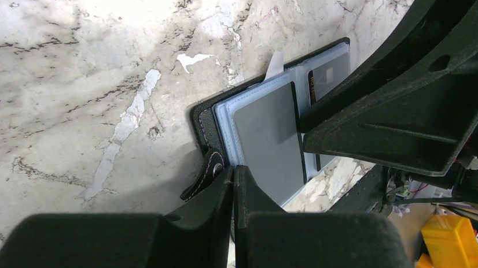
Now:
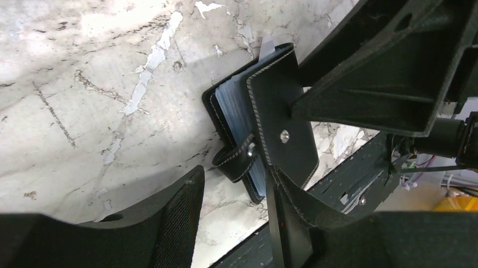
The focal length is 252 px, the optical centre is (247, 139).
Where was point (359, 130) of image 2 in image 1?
[356, 166]
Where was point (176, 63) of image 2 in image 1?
[152, 129]
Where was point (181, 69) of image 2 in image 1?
[158, 135]
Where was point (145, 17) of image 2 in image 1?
[112, 80]
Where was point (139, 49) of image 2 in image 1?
[103, 120]
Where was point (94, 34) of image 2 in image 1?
[40, 111]
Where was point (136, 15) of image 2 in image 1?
[99, 80]
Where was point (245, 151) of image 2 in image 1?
moved
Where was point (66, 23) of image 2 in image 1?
[0, 102]
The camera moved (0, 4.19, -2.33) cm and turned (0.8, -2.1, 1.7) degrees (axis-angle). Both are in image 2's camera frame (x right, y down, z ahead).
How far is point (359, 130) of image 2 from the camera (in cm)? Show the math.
Match in image 1: (356, 166)
Lens distortion: small
Without the rotation = (356, 166) rotated by (-0.8, 2.1, -1.7) degrees = (368, 167)
Shift in y = 167 - 130 = 37 px
Pixels from centre = 167 - 139 = 28 px
Depth = (focal length * move down - pixels from centre * move ahead) / shift = (252 * 4.19 - 28 * (-2.33)) / 37 = (1055.88 - (-65.24)) / 37 = 1121.12 / 37 = 30.3 cm
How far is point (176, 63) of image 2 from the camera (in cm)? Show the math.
Match in image 1: (152, 129)
Lens distortion: small
Without the rotation = (152, 129) rotated by (-0.8, 2.1, -1.7) degrees = (162, 135)
Shift in y = 135 - 63 = 72 px
Pixels from centre = 135 - 139 = -4 px
Depth = (focal length * move down - pixels from centre * move ahead) / shift = (252 * 4.19 - (-4) * (-2.33)) / 72 = (1055.88 - 9.32) / 72 = 1046.56 / 72 = 14.5 cm
